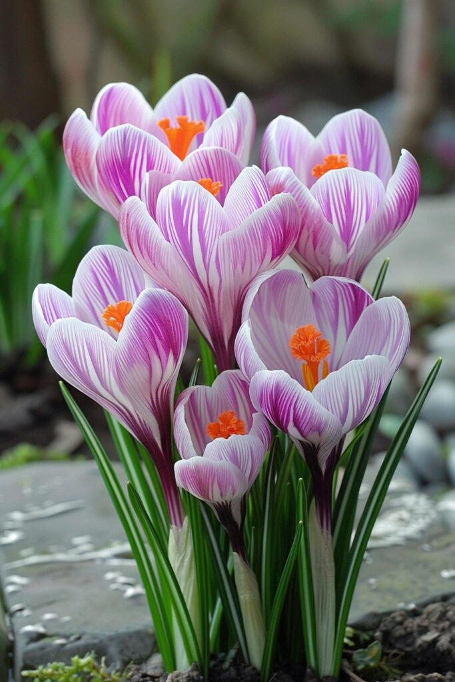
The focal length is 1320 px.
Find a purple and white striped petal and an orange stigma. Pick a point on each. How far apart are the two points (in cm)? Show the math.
Purple and white striped petal: pixel (389, 214), depth ≈ 35.3 cm
Orange stigma: pixel (310, 353), depth ≈ 33.4 cm
Difference in the image plane ≈ 4.3 cm
Depth difference = 35.3 - 33.4 = 1.9 cm
Distance = √(difference in the image plane² + depth difference²) = √(4.3² + 1.9²) = 4.7 cm
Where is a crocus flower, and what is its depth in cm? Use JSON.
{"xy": [225, 474], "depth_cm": 33.2}
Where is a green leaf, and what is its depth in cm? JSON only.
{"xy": [374, 509], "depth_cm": 37.2}
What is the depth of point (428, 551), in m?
0.498
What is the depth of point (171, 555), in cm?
36.9
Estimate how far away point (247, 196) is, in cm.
33.4
